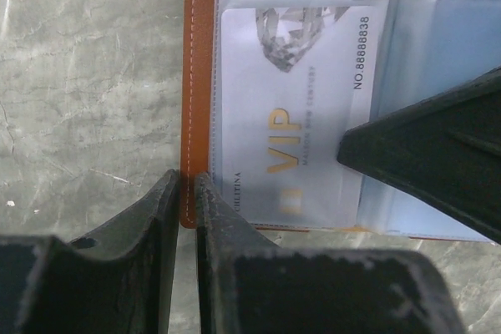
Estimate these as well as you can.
How much jaw opening does the silvery-white credit card at (297,52) require, in mm? Answer: 59 mm
Estimate the actual length of the silvery-white credit card at (297,52). Measure in mm. Answer: 88 mm
The card holder at (417,10) is how far from the camera, in mm? Answer: 126 mm
i need the depth for the silvery-white credit card at (297,52)
Measure in mm. Answer: 130 mm
